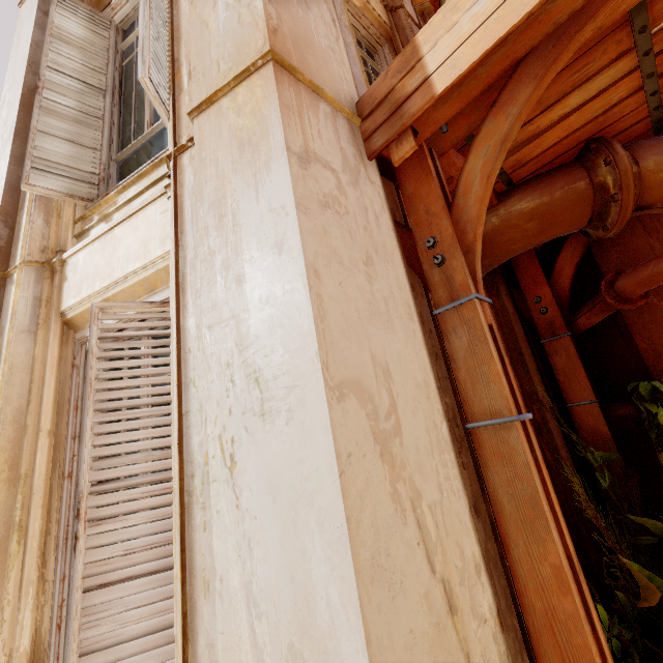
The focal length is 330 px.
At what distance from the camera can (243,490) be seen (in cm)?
108

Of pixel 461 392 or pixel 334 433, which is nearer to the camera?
pixel 334 433

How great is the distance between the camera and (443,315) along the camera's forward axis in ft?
5.59

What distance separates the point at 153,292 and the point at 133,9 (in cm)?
377

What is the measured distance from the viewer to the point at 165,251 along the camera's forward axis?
201 cm

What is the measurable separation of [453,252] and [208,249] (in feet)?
3.89

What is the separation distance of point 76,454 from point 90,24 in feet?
14.4

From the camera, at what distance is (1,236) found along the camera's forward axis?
2719mm

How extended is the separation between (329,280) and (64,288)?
2.38m

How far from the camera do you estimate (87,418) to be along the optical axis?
169 cm

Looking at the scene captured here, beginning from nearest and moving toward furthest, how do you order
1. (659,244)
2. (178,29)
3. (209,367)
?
(209,367) → (178,29) → (659,244)

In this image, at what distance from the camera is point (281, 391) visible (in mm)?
1096

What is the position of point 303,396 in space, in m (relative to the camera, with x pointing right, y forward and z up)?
(-0.09, 1.05, -0.21)

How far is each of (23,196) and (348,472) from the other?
368 centimetres

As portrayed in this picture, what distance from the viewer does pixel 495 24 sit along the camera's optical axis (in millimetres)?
1357

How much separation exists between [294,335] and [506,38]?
148cm

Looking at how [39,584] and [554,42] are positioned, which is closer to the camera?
[554,42]

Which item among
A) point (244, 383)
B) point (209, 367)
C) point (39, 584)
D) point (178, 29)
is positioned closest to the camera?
point (244, 383)

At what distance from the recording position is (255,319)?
121 centimetres

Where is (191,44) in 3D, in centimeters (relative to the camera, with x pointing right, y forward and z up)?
(-79, 187, 163)

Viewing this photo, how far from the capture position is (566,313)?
2934 millimetres

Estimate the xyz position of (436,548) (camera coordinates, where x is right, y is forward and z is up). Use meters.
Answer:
(0.35, 1.11, -0.73)
